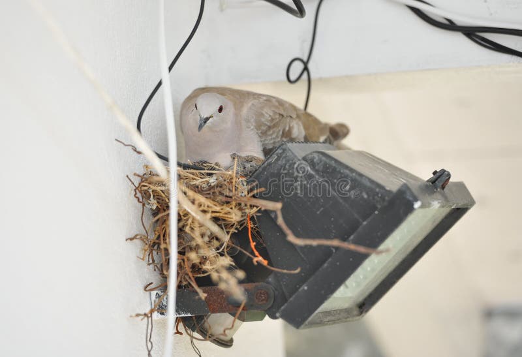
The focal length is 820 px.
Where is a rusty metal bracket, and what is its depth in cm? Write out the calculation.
Pixel: (219, 299)
Edges: (158, 307), (273, 295)
Apparent size = sqrt((273 - 158)^2 + (307 - 295)^2) = 116 px
Actual size ≈ 12.3 cm
Depth = focal length * actual size / apparent size = 820 * 12.3 / 116 = 86.9 cm
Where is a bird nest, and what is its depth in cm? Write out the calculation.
Pixel: (196, 224)
Edges: (199, 163), (202, 297)
Apparent size = sqrt((202 - 199)^2 + (297 - 163)^2) = 134 px
Actual size ≈ 14.5 cm
Depth = focal length * actual size / apparent size = 820 * 14.5 / 134 = 88.7 cm
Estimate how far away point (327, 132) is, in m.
1.24
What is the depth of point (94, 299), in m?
0.78
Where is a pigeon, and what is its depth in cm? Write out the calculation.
Pixel: (245, 124)
Edges: (180, 123), (348, 128)
Apparent size = sqrt((348 - 180)^2 + (128 - 123)^2) = 168 px
Actual size ≈ 22.5 cm
Depth = focal length * actual size / apparent size = 820 * 22.5 / 168 = 109.8 cm
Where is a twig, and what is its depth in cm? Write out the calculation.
Pixel: (322, 241)
Edges: (279, 226), (386, 251)
Apparent size = sqrt((386 - 279)^2 + (251 - 226)^2) = 110 px
Actual size ≈ 10.4 cm
Depth = focal length * actual size / apparent size = 820 * 10.4 / 110 = 77.5 cm
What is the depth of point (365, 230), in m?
0.79
